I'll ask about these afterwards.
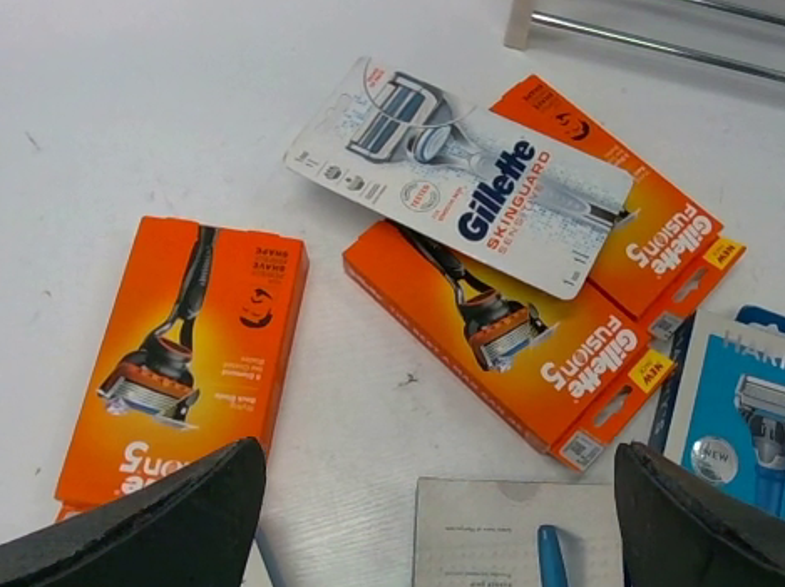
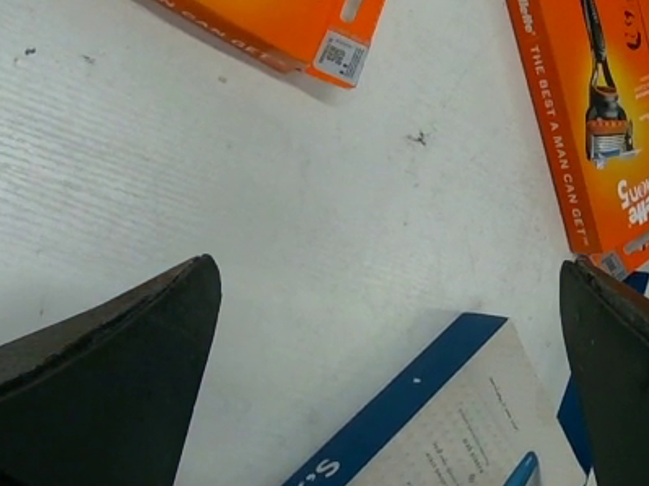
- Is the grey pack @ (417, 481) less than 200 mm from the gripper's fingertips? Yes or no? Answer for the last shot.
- Yes.
